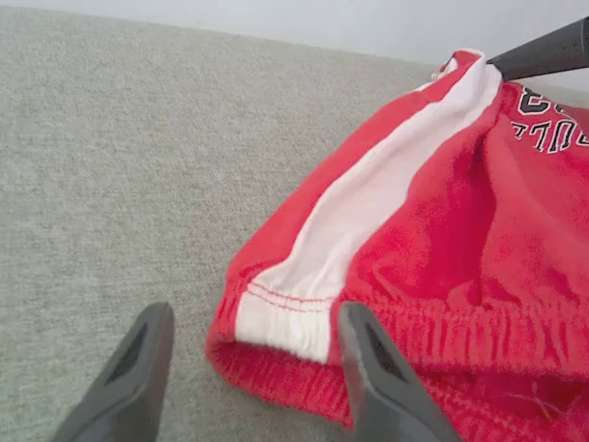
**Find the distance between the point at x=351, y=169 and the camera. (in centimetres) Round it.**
Looks like 17 centimetres.

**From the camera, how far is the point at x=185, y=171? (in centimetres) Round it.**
It's about 17 centimetres away.

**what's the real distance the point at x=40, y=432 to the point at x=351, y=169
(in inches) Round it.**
They're about 5 inches apart.

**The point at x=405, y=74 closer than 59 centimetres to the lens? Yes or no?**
yes

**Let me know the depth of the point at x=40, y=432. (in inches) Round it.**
Roughly 4 inches from the viewpoint.

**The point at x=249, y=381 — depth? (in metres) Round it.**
The camera is 0.11 metres from the point at x=249, y=381.

